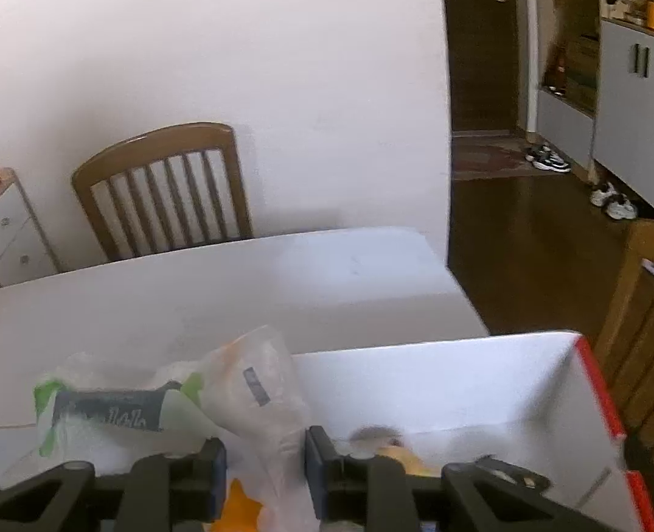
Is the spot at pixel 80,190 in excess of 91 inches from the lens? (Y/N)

N

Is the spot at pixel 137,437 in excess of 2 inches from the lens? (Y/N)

Y

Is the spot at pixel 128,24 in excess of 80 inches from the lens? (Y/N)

N

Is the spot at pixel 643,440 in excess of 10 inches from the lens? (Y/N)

Y

